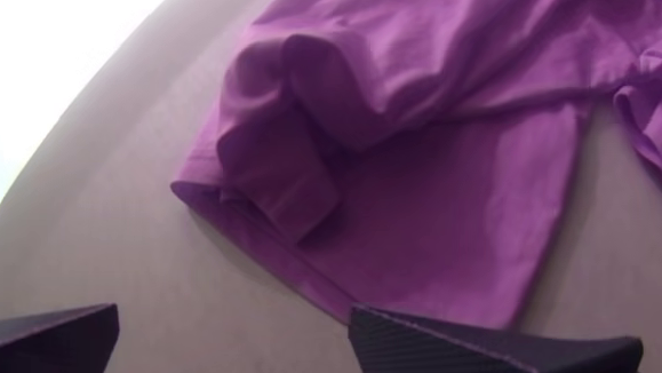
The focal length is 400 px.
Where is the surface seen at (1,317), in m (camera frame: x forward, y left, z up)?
(0.266, 0.310, -0.126)

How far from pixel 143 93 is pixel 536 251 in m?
0.33

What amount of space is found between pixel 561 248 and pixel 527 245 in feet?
0.07

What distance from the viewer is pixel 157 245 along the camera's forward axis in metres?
0.25

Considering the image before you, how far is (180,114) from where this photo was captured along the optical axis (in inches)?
11.59

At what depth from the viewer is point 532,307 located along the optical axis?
0.602 feet

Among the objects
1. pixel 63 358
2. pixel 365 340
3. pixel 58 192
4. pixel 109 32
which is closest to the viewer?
pixel 63 358

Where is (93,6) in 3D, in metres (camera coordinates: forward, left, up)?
(0.411, 0.294, 0.248)

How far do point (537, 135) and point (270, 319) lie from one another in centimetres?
19.1

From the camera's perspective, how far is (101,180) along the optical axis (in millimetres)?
293

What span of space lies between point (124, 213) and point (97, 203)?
0.04m

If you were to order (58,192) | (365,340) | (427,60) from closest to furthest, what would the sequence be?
(365,340)
(427,60)
(58,192)

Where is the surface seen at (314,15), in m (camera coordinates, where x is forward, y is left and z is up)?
(0.290, 0.007, 0.133)

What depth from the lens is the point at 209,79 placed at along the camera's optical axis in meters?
0.30

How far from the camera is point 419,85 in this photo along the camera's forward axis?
0.22 m

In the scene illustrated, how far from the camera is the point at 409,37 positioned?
0.812ft

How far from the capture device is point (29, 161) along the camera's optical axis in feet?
1.11

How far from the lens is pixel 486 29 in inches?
9.28

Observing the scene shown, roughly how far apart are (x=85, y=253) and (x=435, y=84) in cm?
28.4

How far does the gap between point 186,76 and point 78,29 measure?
0.827 feet

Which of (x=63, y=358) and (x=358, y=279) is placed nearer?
(x=63, y=358)

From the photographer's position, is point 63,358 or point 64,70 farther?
point 64,70

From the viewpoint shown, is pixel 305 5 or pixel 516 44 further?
pixel 305 5
